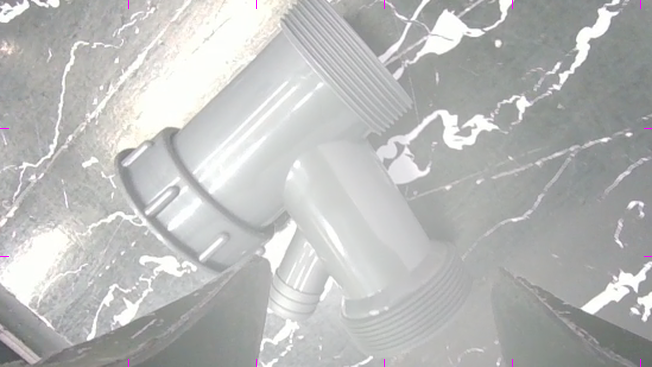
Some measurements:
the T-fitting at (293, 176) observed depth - 17.1 centimetres
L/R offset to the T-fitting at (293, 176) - left 3.0 centimetres
